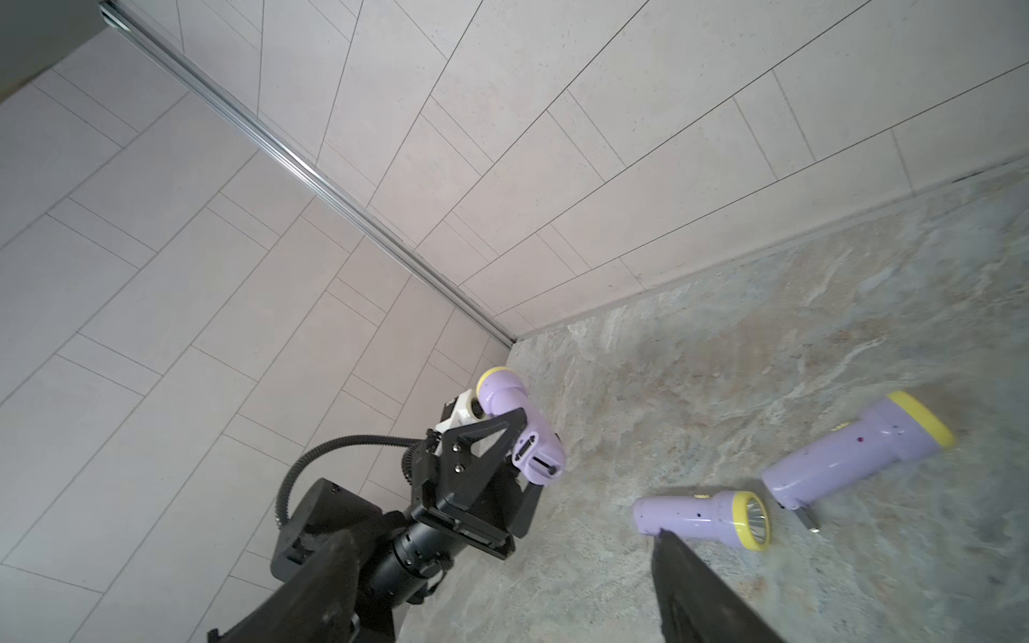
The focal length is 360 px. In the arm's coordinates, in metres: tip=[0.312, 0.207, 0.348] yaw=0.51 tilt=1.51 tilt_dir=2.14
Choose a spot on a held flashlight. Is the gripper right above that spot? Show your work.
Held flashlight: at (539, 427)
Where the gripper would land: below the image
Offset right in the image ≈ -0.065 m
Offset up in the image ≈ 0.160 m
Image right, in the arm's axes = (cos(yaw), sin(yaw)) = (cos(0.51), sin(0.51)) = (0.873, 0.488)
Image up, in the arm's axes = (-sin(yaw), cos(yaw)) = (-0.488, 0.873)
Move = offset right * image right + offset up * image up = -0.065 * (0.873, 0.488) + 0.160 * (-0.488, 0.873) = (-0.135, 0.108) m
Goal = tip + move = (0.312, 0.207) + (-0.135, 0.108) = (0.177, 0.315) m
Length of the move = sqrt((-0.135)^2 + 0.108^2) = 0.173 m
Lined up (within 0.02 m)? 0.173 >= 0.02, so no
